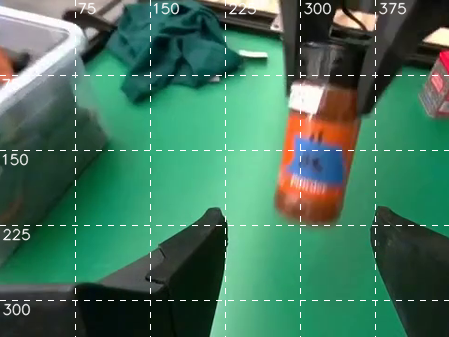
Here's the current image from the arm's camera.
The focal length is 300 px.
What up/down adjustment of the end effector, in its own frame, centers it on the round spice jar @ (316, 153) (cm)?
0.5 centimetres up.

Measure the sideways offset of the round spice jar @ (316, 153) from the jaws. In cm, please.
1.6 centimetres right.

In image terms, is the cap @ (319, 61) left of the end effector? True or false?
False.

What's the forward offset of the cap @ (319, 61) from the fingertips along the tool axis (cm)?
7.8 centimetres.

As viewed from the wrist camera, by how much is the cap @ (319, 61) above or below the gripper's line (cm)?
5.6 centimetres up.

